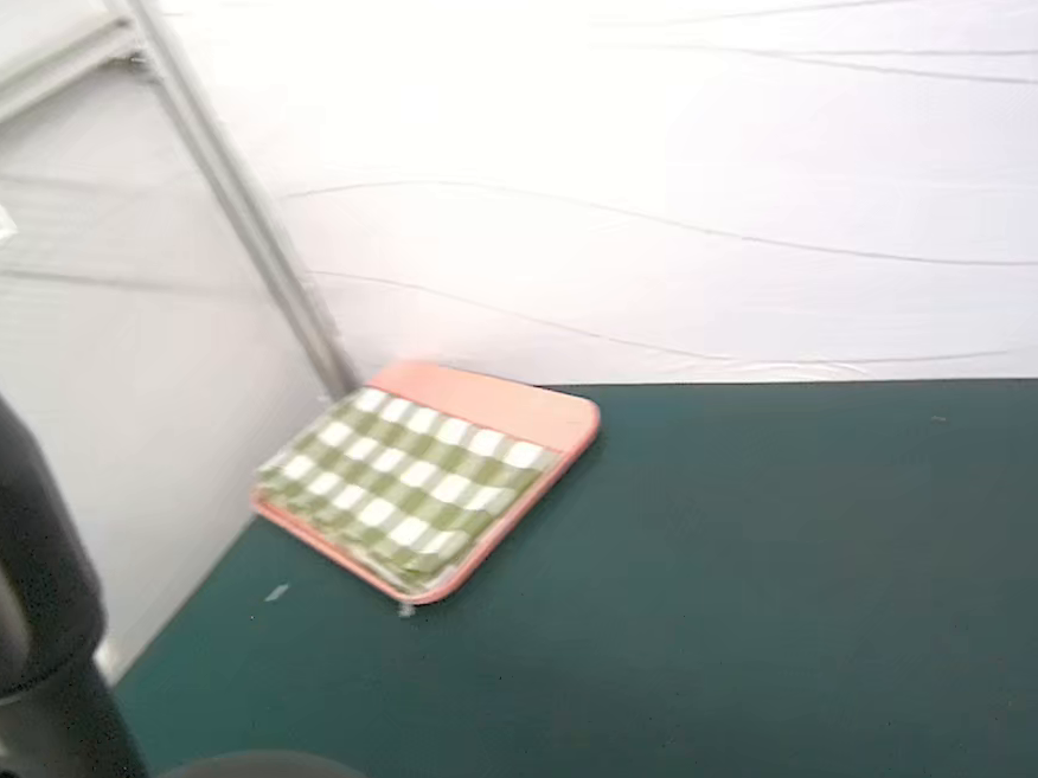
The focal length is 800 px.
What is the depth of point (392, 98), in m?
0.638
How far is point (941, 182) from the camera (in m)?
0.463
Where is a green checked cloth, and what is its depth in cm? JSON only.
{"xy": [396, 480], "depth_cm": 68.2}
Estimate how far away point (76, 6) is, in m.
0.667
